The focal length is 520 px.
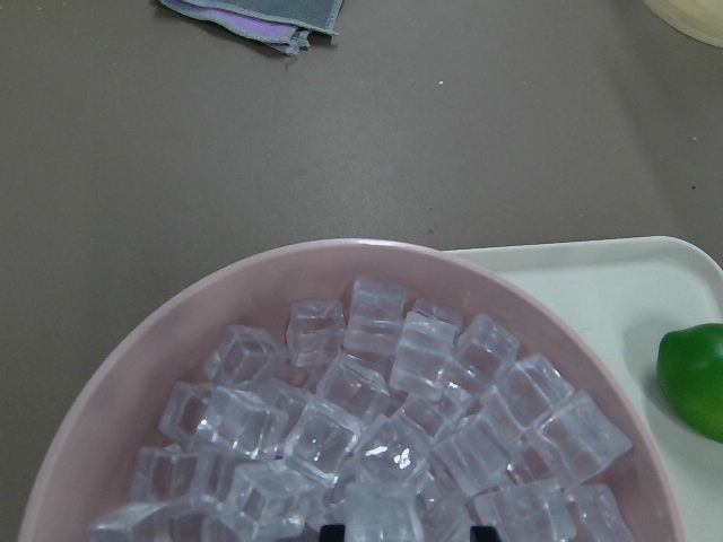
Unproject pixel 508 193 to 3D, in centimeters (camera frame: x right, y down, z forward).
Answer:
(9.4, -4.9, 33.6)

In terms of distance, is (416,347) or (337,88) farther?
(337,88)

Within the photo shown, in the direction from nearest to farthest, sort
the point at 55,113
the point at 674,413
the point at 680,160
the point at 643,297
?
the point at 674,413
the point at 643,297
the point at 55,113
the point at 680,160

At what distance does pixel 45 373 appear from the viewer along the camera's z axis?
26.5 cm

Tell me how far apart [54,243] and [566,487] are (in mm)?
286

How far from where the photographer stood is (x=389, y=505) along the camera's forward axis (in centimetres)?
17.4

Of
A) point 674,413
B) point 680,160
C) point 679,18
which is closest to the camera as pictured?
point 674,413

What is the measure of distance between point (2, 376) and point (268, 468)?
167 mm

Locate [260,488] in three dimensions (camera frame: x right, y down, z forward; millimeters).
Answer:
(-36, 77, 183)

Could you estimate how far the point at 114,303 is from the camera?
283 mm

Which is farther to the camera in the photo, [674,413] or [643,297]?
[643,297]

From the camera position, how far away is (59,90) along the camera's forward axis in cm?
34.1

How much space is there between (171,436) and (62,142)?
0.220 m

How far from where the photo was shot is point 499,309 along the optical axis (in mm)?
203

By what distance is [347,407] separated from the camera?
20.3 cm

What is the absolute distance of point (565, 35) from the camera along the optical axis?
1.325ft

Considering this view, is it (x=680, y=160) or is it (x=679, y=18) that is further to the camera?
(x=679, y=18)

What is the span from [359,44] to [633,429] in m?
0.314

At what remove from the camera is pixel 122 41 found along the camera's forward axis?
1.194ft

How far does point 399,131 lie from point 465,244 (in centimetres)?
9.2

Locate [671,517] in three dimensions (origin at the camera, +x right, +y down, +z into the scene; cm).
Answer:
(9.9, 8.0, 16.7)

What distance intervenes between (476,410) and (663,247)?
197 mm

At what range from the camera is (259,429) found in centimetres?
19.5
